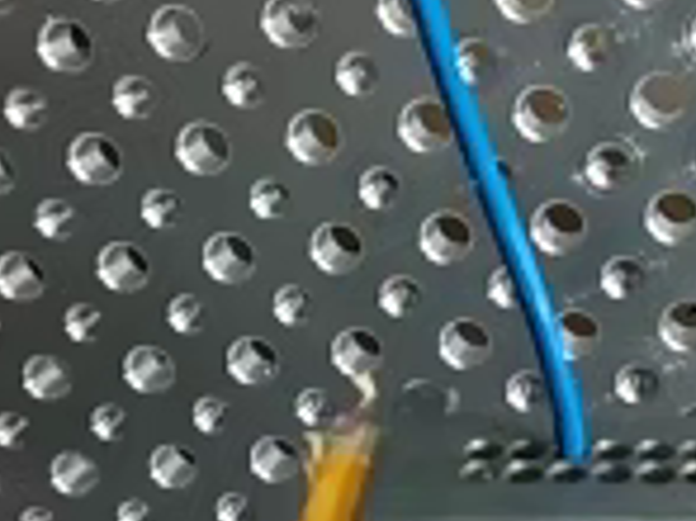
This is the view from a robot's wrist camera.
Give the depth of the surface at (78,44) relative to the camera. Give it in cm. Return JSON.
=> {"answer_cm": 26.0}
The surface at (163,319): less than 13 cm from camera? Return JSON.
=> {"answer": false}
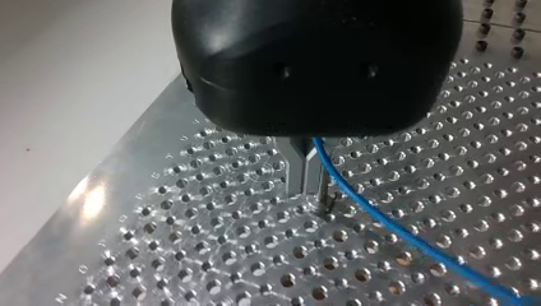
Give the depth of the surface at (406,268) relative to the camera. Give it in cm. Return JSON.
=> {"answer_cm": 23.3}
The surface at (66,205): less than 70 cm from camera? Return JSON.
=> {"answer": true}
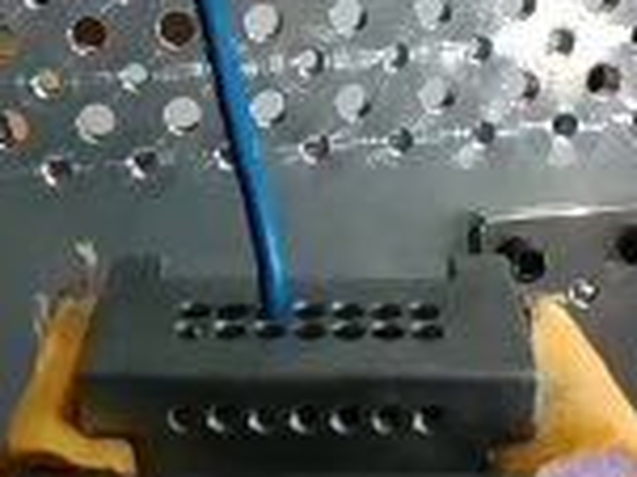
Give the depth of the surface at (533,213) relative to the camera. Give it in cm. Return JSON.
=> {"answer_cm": 30.6}
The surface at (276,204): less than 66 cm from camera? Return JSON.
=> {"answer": true}
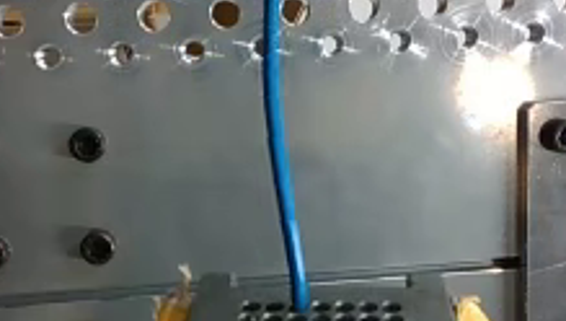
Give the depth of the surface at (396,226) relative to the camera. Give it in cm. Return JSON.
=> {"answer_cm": 23.7}
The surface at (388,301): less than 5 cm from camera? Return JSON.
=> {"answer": false}
